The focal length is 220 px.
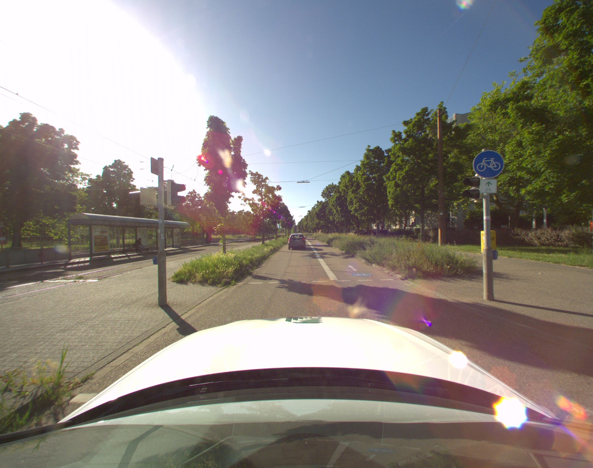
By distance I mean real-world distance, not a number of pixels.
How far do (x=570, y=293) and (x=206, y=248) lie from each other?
25.5 meters

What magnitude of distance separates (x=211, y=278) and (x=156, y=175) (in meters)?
3.56

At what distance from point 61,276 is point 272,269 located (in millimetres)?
8103

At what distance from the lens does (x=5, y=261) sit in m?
10.8

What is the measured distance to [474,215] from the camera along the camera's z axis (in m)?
40.2

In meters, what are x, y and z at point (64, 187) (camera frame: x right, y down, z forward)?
(-26.63, -5.01, 25.04)

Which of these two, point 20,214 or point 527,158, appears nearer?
point 527,158

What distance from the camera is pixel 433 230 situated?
92.0 ft

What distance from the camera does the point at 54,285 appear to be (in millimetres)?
7049

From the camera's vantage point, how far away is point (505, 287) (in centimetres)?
553

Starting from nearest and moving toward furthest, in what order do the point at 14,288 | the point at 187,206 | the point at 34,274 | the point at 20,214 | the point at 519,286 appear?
the point at 519,286
the point at 14,288
the point at 34,274
the point at 20,214
the point at 187,206

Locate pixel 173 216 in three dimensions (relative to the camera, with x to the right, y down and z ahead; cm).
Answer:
(-2837, -359, 4947)

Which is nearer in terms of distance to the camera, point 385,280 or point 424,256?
point 385,280

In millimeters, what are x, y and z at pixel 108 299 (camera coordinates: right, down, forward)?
(-4592, 1581, 5288)

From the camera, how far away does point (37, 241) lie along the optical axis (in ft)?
129

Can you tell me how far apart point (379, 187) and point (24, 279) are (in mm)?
29473

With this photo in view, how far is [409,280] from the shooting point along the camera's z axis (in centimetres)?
668

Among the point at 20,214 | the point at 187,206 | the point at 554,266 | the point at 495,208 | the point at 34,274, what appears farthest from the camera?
the point at 187,206

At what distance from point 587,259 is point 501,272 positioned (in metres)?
3.90

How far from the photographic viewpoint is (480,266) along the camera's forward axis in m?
8.26

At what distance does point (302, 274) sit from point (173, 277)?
14.8ft

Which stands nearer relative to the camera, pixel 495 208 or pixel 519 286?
pixel 519 286

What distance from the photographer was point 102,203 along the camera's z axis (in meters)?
31.3
